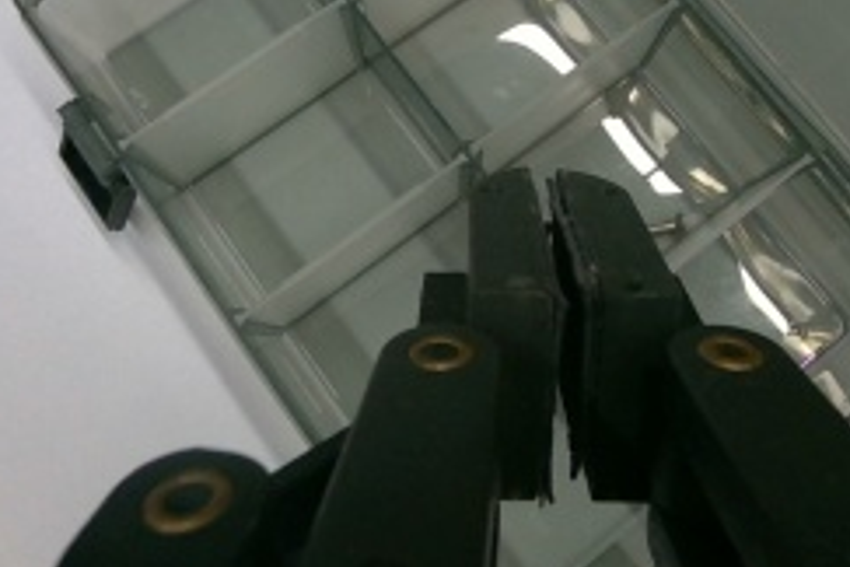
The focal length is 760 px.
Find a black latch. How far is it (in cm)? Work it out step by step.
Location: (85, 148)
Edges: (61, 111), (126, 219)
Apparent span = sqrt((126 - 61)**2 + (219 - 111)**2) = 126 px
Real span ~ 3.0 cm
Depth = focal length * real span / apparent span = 760 * 3.0 / 126 = 18.1 cm
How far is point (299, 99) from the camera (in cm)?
21.0
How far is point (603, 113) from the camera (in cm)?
21.8
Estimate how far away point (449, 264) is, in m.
0.208
